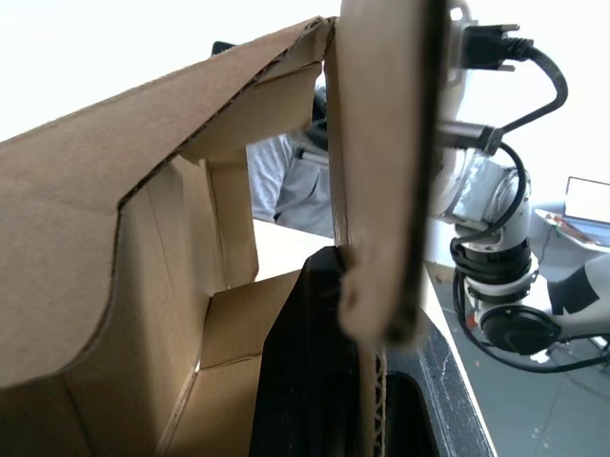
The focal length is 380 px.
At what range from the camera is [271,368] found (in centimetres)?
6.5

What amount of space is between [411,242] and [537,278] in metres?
0.33

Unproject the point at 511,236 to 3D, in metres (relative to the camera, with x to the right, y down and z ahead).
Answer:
(0.160, 0.007, 0.288)

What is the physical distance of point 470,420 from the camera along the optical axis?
0.189 ft

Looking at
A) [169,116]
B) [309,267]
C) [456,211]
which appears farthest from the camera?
[456,211]

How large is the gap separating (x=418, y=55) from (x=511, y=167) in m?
0.26

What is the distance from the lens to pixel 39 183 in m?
0.06

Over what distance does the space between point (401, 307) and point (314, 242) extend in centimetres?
52.3

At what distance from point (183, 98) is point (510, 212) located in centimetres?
27.4

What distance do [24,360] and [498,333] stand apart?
0.36 m

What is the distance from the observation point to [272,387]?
6.2cm

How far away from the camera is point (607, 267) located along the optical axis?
324 millimetres

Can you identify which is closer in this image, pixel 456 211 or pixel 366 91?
pixel 366 91

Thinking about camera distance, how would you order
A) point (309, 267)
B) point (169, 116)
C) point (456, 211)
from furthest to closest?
point (456, 211)
point (309, 267)
point (169, 116)

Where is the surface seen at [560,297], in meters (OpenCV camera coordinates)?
(0.228, 0.062, 0.331)

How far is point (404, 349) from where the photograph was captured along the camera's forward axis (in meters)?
0.06

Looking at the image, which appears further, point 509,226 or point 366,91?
point 509,226

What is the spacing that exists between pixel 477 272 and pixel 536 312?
0.206ft

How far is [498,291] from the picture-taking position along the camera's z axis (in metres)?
0.32

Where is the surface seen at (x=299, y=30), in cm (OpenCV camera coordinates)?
(-0.1, -3.6, 6.8)

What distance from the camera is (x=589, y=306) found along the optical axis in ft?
1.05

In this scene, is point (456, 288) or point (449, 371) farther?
point (456, 288)

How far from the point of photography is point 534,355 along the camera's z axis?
13.60 inches
